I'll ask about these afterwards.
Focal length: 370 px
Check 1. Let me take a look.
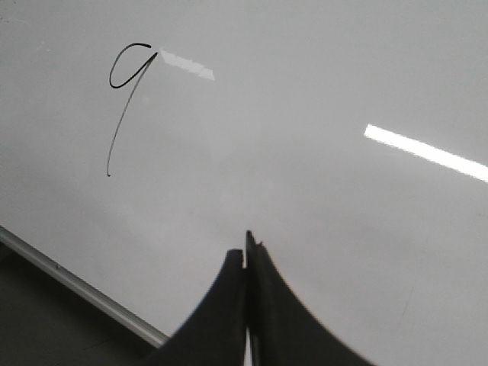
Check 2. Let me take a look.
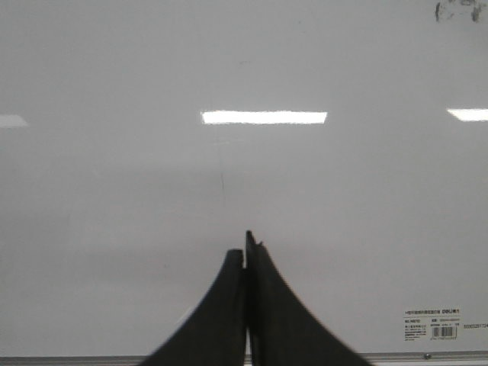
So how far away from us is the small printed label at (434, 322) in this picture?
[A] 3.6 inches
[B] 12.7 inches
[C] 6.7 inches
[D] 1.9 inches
[B]
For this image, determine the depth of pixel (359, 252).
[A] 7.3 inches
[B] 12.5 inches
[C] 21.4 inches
[B]
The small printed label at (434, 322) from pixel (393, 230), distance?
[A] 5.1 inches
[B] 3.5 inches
[B]
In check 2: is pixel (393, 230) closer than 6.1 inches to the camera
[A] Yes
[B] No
[B]
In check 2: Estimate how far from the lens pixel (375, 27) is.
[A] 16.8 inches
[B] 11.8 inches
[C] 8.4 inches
[B]
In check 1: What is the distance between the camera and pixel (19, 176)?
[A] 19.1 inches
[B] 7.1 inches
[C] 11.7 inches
[A]
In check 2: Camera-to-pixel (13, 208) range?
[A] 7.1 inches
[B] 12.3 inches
[B]
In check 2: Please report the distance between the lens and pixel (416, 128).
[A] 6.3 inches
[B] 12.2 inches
[B]
